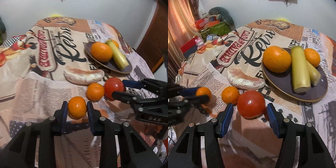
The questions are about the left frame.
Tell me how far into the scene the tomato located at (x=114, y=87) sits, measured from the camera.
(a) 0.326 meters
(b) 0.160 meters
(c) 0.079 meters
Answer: (b)
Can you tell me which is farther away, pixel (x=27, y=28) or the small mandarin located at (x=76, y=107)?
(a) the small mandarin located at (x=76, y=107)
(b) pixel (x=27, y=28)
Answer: (b)
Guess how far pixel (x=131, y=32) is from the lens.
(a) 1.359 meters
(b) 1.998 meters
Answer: (a)
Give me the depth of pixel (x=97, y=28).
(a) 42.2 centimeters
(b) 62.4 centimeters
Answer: (a)
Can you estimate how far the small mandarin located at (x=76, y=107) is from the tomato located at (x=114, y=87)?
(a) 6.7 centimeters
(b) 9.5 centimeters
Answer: (b)
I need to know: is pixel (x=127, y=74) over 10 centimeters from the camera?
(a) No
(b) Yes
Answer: (b)
